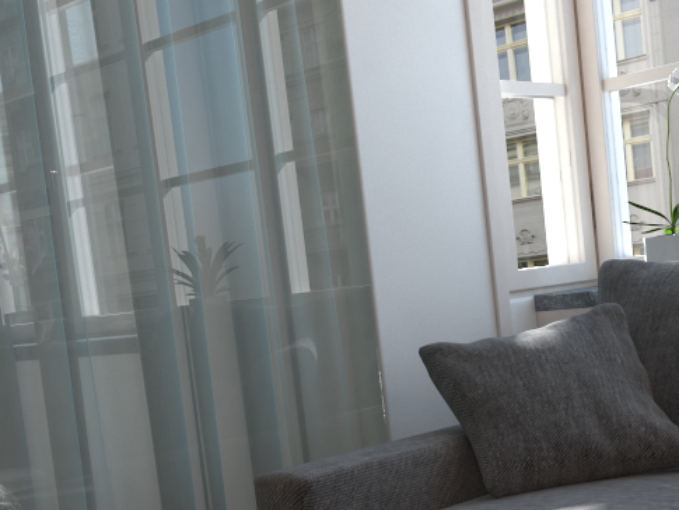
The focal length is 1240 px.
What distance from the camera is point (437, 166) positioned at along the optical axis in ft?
10.4

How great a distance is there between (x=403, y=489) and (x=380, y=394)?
523 mm

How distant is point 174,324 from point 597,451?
90 centimetres

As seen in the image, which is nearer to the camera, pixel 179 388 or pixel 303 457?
pixel 179 388

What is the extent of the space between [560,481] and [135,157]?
42.2 inches

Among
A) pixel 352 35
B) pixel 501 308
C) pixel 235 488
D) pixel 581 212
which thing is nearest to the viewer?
pixel 235 488

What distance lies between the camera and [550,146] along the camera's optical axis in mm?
39249

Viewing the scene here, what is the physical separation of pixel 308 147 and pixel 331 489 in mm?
875

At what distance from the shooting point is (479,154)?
3.28 m

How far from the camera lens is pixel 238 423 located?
2.63 m

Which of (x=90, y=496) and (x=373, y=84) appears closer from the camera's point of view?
(x=90, y=496)

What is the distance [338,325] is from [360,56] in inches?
25.1

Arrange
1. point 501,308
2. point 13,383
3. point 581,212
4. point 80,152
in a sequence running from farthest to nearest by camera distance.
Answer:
1. point 581,212
2. point 501,308
3. point 80,152
4. point 13,383

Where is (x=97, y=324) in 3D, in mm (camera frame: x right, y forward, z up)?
(-467, 2415, -135)

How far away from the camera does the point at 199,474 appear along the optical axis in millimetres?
2546

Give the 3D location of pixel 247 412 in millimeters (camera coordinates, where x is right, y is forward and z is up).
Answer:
(-199, 2651, -337)

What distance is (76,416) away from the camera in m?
2.36

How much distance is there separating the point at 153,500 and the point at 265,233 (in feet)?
2.11

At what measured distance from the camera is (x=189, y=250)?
2.59m

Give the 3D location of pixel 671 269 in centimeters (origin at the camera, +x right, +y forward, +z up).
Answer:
(75, 280, -3)

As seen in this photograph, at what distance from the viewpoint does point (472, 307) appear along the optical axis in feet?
10.5

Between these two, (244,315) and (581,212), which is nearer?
(244,315)

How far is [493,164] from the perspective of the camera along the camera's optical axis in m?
3.30
